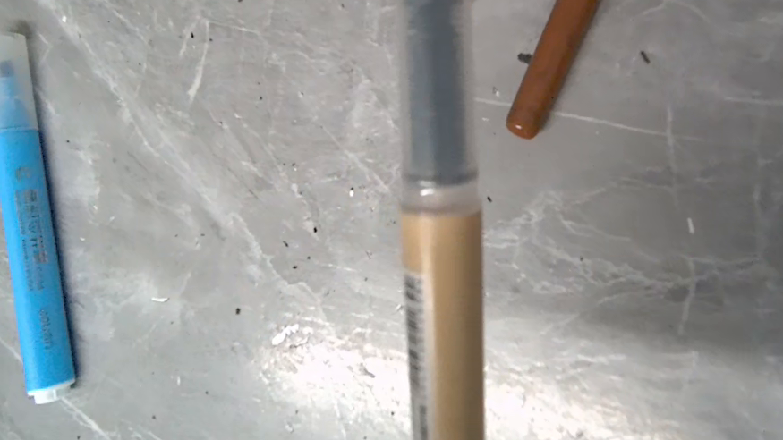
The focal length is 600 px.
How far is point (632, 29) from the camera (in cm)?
17.2
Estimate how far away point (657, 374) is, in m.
0.172
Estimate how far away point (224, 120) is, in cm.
21.1
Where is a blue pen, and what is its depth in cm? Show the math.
Position in the image: (29, 231)
Endpoints: (0, 33), (53, 400)
Size in the image = sqrt((53 - 0)^2 + (400 - 33)^2) = 371 px
Real size ≈ 13.2 cm
Distance from the camera = focal length * real size / size in the image = 600 * 13.2 / 371 = 21.3 cm
